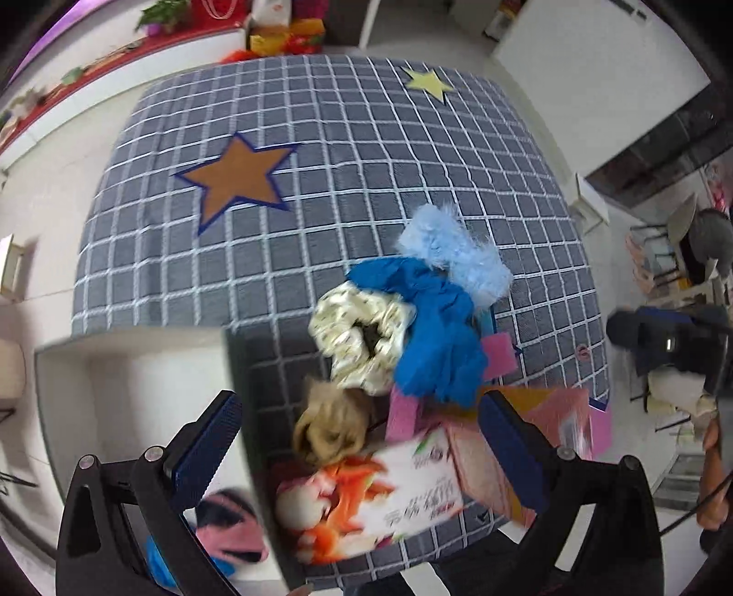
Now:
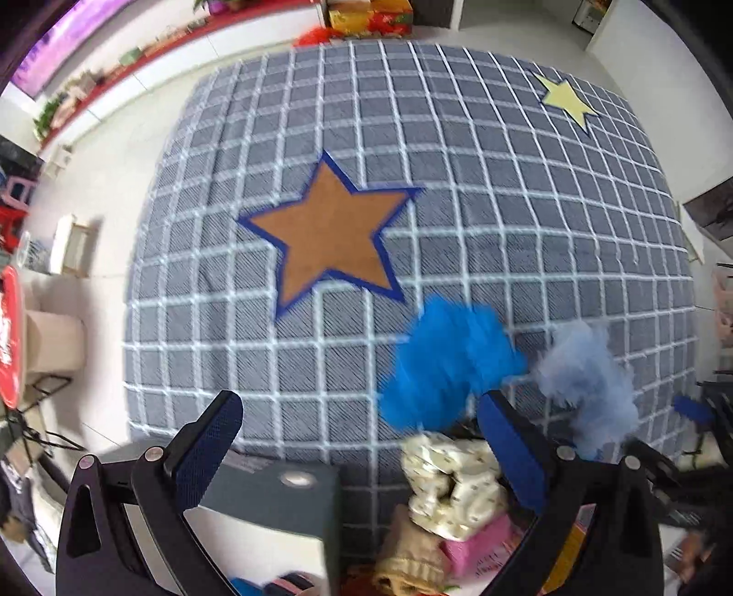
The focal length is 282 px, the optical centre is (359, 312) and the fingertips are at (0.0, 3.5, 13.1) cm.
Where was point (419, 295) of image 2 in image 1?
[299, 205]
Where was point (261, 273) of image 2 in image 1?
[189, 206]
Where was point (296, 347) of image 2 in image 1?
[212, 251]
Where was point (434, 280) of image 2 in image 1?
[309, 196]
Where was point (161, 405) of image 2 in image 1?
[103, 323]
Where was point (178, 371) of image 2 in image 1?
[121, 289]
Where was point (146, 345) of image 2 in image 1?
[96, 275]
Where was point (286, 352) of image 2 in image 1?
[205, 256]
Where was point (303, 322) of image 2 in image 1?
[218, 233]
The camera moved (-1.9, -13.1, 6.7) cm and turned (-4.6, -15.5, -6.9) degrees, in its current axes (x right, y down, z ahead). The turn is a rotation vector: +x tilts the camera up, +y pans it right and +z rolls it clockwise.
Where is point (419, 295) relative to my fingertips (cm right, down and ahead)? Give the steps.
Same point in image 1: (299, 205)
Lens distortion: too large to triangulate
Depth ≈ 21.9 cm
Right of the camera = (x - centre x) × depth / focal length = (419 - 359) × 21.9 / 282 = 4.7 cm
Down from the camera = (y - centre y) × depth / focal length = (295 - 312) × 21.9 / 282 = -1.3 cm
Offset = (right, down, depth) - fingertips = (4.7, -1.3, 21.9) - (0.0, 3.5, 13.1) = (4.7, -4.8, 8.8) cm
Between the fingers? no
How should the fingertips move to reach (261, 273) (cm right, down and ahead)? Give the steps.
Same point in image 1: (189, 206)
Lens distortion: too large to triangulate
Depth ≈ 22.8 cm
Right of the camera ≈ -8.3 cm
Down from the camera ≈ -3.3 cm
Offset = (right, down, depth) - fingertips = (-8.3, -3.3, 22.8) - (0.0, 3.5, 13.1) = (-8.3, -6.8, 9.7) cm
Between the fingers? no
